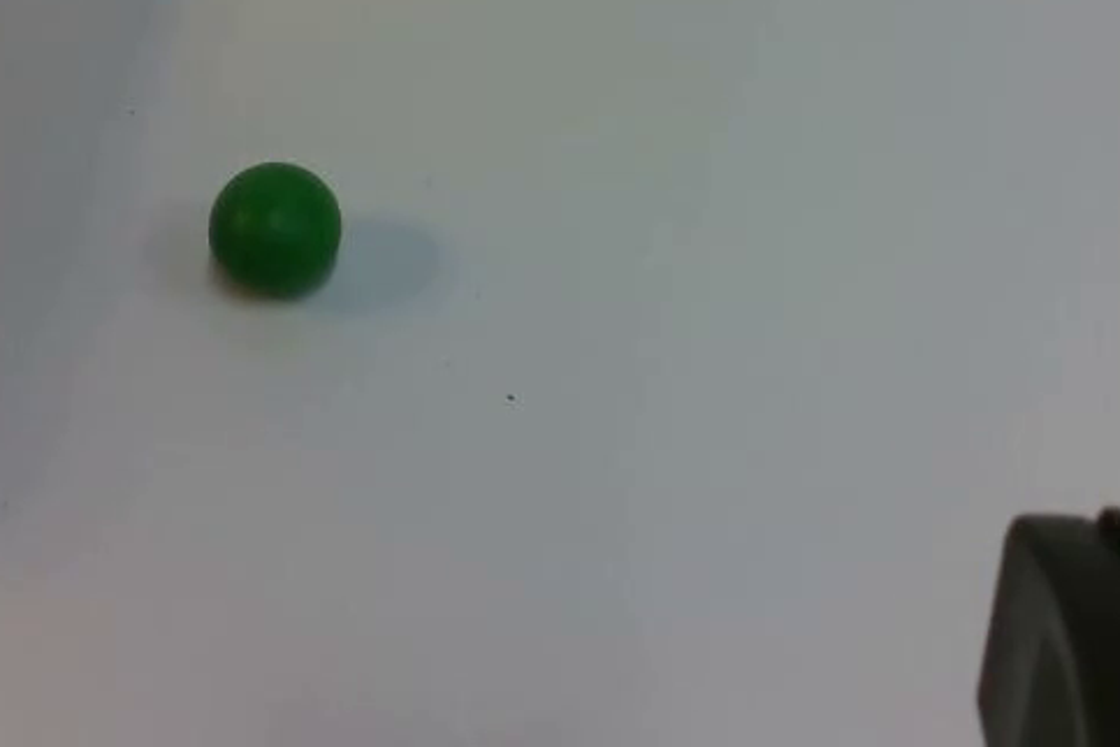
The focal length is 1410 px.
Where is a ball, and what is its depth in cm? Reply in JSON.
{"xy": [277, 228], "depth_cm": 45.3}
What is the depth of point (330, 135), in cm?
53.1
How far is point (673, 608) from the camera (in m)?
0.41
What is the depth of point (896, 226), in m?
0.51
